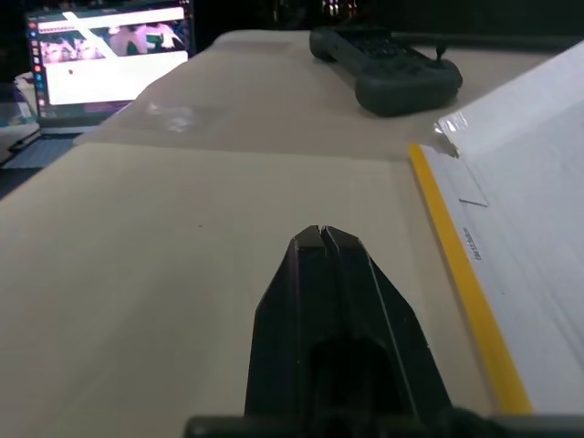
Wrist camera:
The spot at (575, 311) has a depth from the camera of 13.2 centimeters.
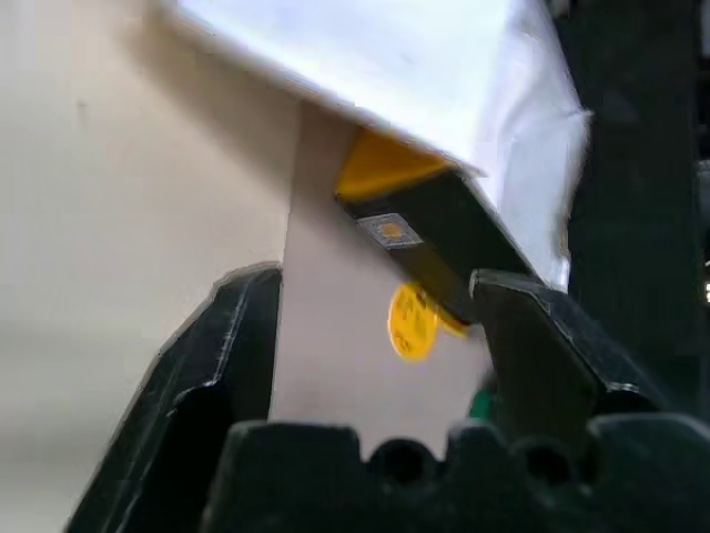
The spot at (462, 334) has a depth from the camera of 26.8 centimeters.
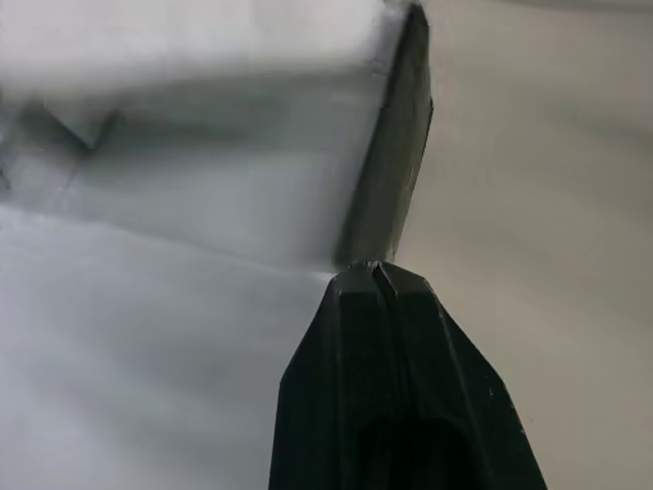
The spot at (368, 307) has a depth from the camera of 7.3 centimeters.
